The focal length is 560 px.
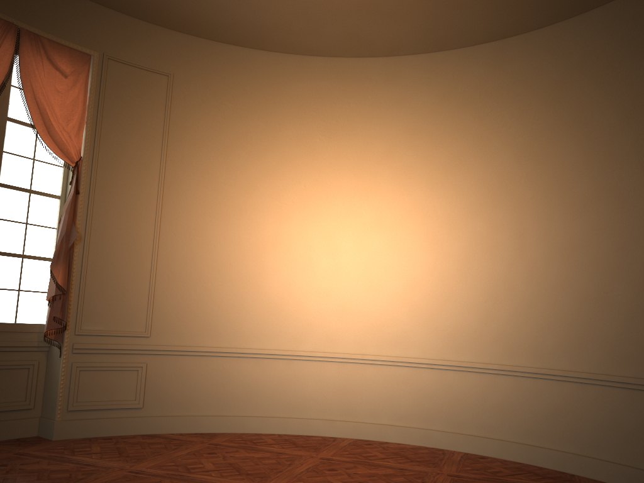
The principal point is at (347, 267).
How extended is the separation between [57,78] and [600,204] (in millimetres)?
5192

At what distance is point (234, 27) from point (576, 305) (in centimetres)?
445

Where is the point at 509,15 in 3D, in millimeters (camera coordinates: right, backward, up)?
(1572, -5414, 2445)

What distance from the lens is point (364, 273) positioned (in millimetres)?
6134

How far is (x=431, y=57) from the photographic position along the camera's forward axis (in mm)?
6213

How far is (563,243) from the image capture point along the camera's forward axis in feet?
17.1

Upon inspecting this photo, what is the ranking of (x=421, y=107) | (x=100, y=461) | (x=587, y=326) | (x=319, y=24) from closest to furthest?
(x=100, y=461), (x=587, y=326), (x=319, y=24), (x=421, y=107)

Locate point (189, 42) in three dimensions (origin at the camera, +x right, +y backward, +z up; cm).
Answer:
(-173, -610, 246)

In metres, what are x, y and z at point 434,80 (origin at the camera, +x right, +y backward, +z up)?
(0.96, -6.17, 2.06)

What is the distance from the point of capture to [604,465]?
468 centimetres

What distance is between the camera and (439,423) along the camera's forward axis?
571 cm

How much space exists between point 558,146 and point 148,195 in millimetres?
4138

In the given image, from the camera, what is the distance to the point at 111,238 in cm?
556

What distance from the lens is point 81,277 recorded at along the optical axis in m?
5.35

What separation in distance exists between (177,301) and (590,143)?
434 cm

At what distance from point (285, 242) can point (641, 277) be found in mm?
3526

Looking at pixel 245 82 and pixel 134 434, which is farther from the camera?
pixel 245 82

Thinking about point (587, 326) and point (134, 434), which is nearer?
point (587, 326)

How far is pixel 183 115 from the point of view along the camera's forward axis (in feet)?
19.7

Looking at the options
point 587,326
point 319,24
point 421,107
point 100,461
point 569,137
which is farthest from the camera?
point 421,107

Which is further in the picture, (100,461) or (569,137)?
(569,137)

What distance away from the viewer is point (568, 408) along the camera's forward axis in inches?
197

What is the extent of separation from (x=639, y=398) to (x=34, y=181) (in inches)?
226
